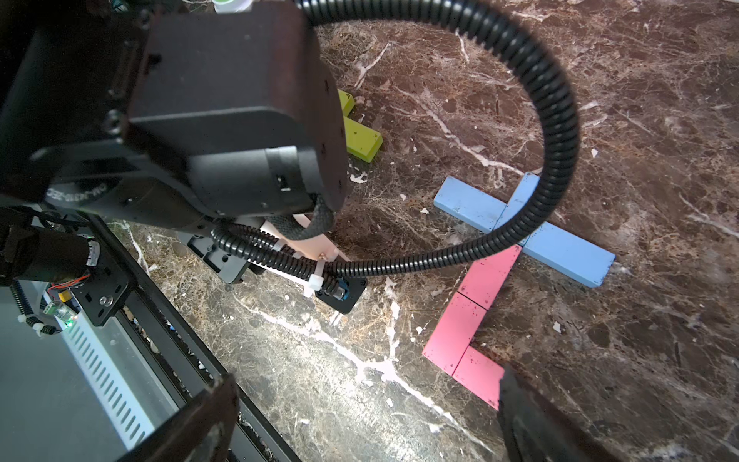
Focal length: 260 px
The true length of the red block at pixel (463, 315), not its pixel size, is 0.06 meters.
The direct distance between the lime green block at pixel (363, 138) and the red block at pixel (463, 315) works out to 0.20 meters.
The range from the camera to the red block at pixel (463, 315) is 0.23 meters.
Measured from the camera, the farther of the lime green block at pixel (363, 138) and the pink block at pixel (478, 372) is the lime green block.
